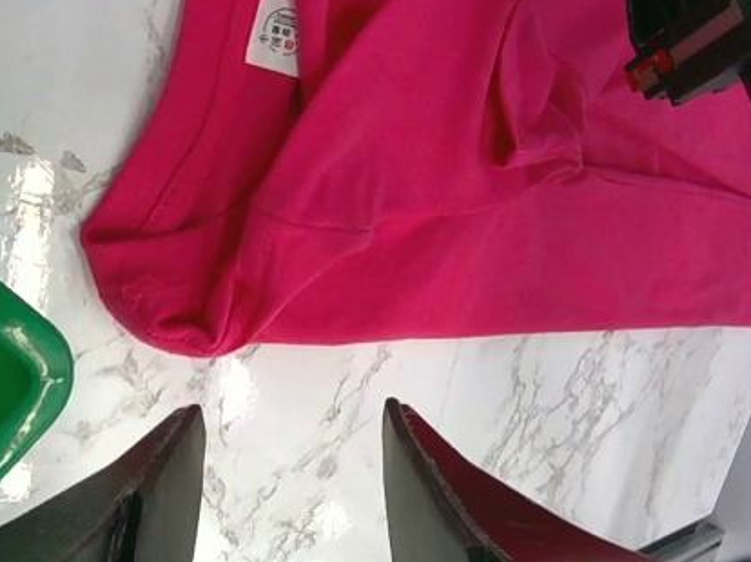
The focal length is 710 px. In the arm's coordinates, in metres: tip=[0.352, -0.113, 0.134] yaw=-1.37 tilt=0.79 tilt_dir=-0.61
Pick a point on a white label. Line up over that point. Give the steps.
White label: at (273, 49)
Going straight down, the gripper lands at: (76, 286)
Gap right in the image ≈ 0.076 m
Gap up in the image ≈ 0.075 m
Image right, in the arm's axes = (cos(yaw), sin(yaw)) = (cos(-1.37), sin(-1.37)) = (0.199, -0.980)
Image up, in the arm's axes = (-sin(yaw), cos(yaw)) = (0.980, 0.199)
Move = gap right · image right + gap up · image up = 0.076 · (0.199, -0.980) + 0.075 · (0.980, 0.199) = (0.089, -0.060) m
Goal = tip + move = (0.352, -0.113) + (0.089, -0.060) = (0.441, -0.173) m
Length of the move = √(0.089² + (-0.060)²) = 0.107 m
Lined up to begin with (within 0.02 m)? 0.107 ≥ 0.02, so no
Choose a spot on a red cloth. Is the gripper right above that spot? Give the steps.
Red cloth: at (461, 173)
Going straight down, the gripper lands at: (76, 286)
Gap right in the image ≈ 0.171 m
Gap up in the image ≈ 0.025 m
Image right, in the arm's axes = (cos(yaw), sin(yaw)) = (cos(-1.37), sin(-1.37)) = (0.199, -0.980)
Image up, in the arm's axes = (-sin(yaw), cos(yaw)) = (0.980, 0.199)
Move = gap right · image right + gap up · image up = 0.171 · (0.199, -0.980) + 0.025 · (0.980, 0.199) = (0.059, -0.163) m
Goal = tip + move = (0.352, -0.113) + (0.059, -0.163) = (0.411, -0.276) m
Length of the move = √(0.059² + (-0.163)²) = 0.173 m
Lined up (within 0.02 m)? 0.173 ≥ 0.02, so no
